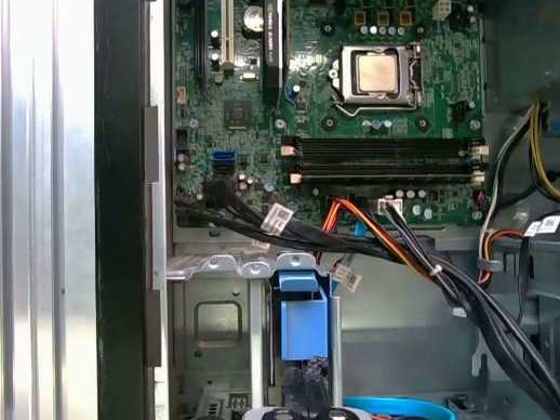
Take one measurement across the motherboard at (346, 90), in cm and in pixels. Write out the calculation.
Real size ≈ 24.4 cm
Edges: (175, 90), (481, 90)
Size in pixels = 481 - 175 = 306 px
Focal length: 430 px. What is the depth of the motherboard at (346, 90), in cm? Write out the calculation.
Distance from the camera = focal length × real size / size in pixels = 430 × 24.4 / 306 = 34.3 cm
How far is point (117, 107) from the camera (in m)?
0.170
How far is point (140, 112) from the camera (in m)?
0.171
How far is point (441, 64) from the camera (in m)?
0.342
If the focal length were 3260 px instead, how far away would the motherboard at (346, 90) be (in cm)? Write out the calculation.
Distance from the camera = focal length × real size / size in pixels = 3260 × 24.4 / 306 = 259.9 cm
